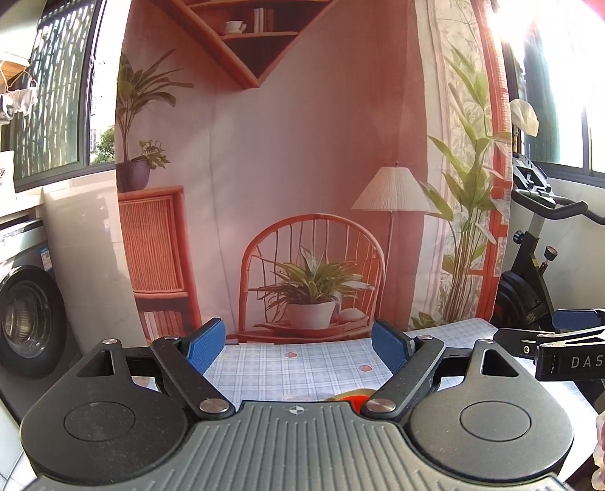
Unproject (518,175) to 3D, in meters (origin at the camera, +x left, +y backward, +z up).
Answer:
(-0.810, -0.763, 0.291)

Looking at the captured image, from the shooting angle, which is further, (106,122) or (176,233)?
(106,122)

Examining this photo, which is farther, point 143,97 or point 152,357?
point 143,97

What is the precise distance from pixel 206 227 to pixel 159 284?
227 millimetres

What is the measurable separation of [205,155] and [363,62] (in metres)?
0.505

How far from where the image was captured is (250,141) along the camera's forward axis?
677 mm

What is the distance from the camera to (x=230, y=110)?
648mm

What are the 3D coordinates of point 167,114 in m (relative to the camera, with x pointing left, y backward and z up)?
(0.344, -0.630, 0.377)

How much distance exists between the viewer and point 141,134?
637mm

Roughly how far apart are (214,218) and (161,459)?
72.4 cm

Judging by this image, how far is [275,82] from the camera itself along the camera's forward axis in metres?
0.636

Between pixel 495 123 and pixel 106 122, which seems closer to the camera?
pixel 495 123

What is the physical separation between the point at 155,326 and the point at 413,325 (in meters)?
0.851

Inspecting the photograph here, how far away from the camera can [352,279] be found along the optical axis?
81.2 cm

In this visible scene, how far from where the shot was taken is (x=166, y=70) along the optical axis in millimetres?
592

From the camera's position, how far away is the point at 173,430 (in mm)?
48

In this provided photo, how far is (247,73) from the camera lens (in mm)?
621
